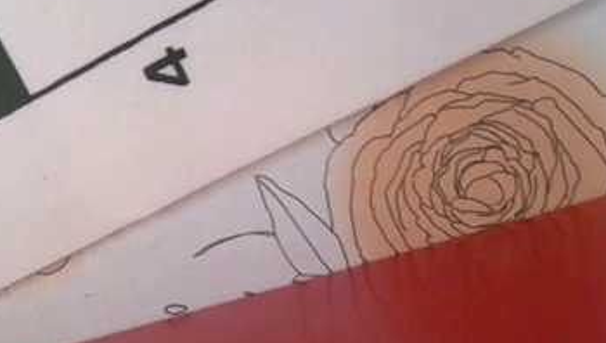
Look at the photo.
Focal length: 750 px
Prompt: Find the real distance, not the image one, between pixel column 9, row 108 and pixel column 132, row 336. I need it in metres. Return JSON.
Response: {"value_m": 0.037}

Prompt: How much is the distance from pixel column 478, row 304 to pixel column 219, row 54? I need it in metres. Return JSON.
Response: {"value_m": 0.049}

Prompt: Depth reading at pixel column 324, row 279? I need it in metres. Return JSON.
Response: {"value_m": 0.103}

